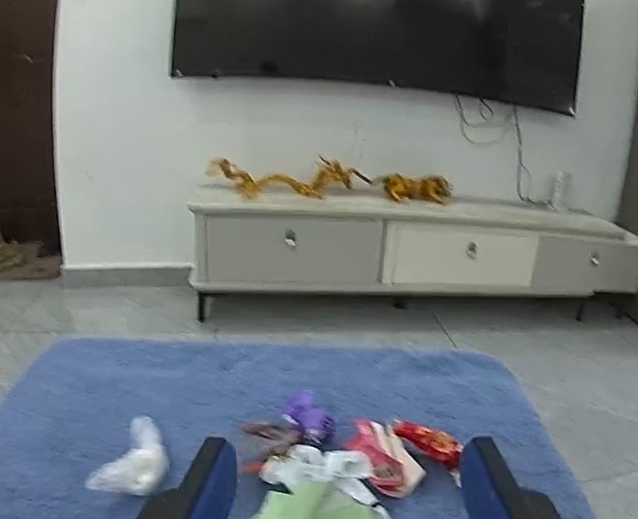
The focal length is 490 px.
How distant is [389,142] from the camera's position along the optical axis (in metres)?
1.836

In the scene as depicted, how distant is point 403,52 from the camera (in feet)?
5.474

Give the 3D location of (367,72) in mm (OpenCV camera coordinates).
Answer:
(167, -680, 1686)

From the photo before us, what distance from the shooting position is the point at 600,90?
1.833 m

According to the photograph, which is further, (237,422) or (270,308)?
(270,308)

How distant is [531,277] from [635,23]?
52.71 inches

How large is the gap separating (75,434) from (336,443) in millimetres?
258

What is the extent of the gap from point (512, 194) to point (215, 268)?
4.098 feet

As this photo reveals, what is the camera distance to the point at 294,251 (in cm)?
163.3

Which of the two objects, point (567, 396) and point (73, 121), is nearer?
point (567, 396)

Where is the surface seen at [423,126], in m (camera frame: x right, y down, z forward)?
(0.393, -0.521, 1.827)

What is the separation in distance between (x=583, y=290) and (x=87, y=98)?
210.6cm

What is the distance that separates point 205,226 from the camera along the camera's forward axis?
1.555m

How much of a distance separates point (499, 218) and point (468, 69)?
0.581m

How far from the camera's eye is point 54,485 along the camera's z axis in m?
0.352

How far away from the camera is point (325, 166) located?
1.741 m

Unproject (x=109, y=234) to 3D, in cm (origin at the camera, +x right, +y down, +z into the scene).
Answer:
(-84.0, -11.7, 184.9)

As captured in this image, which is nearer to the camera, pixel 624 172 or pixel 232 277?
pixel 232 277

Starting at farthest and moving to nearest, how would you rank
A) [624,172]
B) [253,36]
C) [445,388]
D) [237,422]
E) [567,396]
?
[624,172] > [253,36] > [567,396] > [445,388] > [237,422]

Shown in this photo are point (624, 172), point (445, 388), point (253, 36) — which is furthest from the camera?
point (624, 172)

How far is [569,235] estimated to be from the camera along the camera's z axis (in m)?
1.731

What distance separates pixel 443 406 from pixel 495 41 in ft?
5.384

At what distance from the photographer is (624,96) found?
1.848 meters
